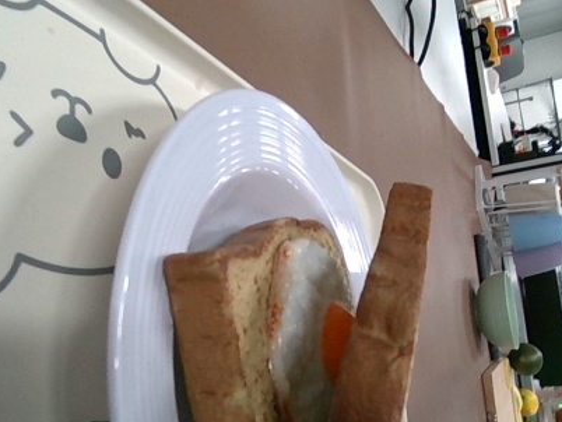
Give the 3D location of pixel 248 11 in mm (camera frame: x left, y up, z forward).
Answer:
(18, 112, 317)

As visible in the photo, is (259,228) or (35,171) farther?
(259,228)

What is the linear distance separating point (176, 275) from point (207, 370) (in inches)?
1.07

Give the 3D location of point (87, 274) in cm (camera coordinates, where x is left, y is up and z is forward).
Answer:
(6.1, -2.0, 17.3)

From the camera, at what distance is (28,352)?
0.489ft

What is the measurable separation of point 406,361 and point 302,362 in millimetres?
47

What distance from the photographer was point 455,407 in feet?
2.080

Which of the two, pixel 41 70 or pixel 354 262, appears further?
pixel 354 262

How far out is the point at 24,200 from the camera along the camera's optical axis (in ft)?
0.520

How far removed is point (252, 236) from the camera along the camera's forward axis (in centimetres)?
19.3

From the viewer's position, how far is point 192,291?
0.144 m

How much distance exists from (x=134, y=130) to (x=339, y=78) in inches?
10.56

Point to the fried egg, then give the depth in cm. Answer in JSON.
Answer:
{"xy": [311, 330], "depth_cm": 19.0}

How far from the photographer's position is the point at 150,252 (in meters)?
0.141

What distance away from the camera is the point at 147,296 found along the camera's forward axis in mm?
137

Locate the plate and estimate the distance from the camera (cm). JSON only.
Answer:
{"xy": [225, 162], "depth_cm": 18.7}

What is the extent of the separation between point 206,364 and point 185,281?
0.023 metres

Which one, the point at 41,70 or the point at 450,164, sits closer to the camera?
the point at 41,70

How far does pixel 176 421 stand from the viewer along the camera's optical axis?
14.1cm
